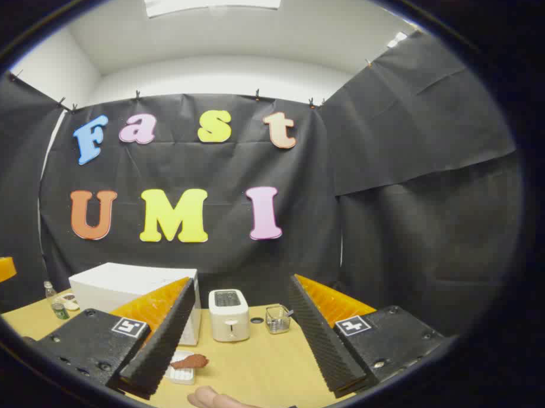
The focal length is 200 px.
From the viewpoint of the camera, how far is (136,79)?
3.139 feet

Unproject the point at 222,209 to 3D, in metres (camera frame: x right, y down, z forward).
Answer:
(-0.253, 0.035, 0.945)

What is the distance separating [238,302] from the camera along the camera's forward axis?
58.5 centimetres

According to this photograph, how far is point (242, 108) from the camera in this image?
3.619ft

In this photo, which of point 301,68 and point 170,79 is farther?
point 301,68

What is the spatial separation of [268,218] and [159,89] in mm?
1303

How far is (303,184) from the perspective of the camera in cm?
107.9

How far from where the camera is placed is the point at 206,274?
85.0 centimetres

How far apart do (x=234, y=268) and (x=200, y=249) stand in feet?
0.67

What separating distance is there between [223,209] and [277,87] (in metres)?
1.20

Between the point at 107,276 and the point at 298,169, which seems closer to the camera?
the point at 107,276

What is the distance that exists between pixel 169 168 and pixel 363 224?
107.9 cm

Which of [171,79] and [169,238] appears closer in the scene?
[169,238]

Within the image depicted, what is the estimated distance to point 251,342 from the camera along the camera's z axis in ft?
1.64

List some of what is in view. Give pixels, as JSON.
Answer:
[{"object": "small white tray", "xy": [180, 374]}]

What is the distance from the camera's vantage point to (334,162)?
1103 mm

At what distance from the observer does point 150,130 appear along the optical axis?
2.866 feet

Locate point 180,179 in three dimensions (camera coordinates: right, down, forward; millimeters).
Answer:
(-484, -154, 917)
